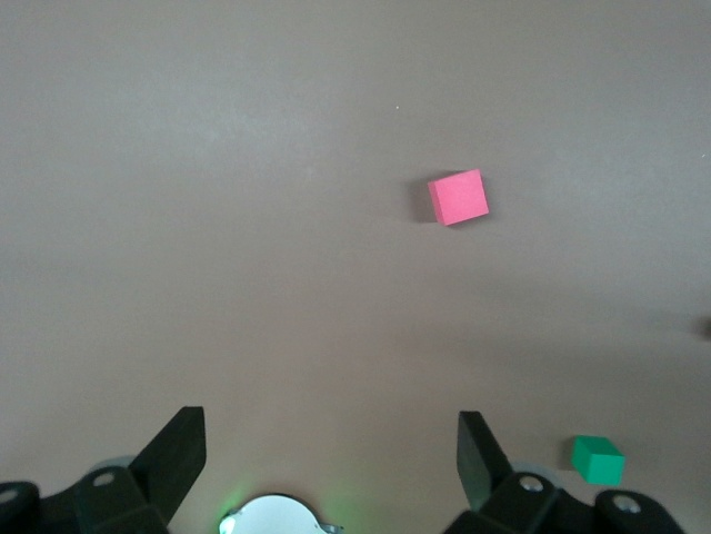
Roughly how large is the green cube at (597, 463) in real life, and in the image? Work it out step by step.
Physical size ≈ 6.9 cm
Opposite edges: (596, 483), (600, 437)
Size in pixels = √((600 − 596)² + (483 − 437)²) = 46 px
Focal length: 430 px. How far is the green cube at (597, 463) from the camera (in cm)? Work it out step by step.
Distance from the camera = focal length × physical size ÷ size in pixels = 430 × 6.9 ÷ 46 = 64.5 cm
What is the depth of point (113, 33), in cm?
58.3
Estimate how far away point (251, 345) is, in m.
0.663
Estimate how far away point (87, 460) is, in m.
0.706
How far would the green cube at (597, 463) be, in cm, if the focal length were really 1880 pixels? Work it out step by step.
Distance from the camera = focal length × physical size ÷ size in pixels = 1880 × 6.9 ÷ 46 = 282.0 cm
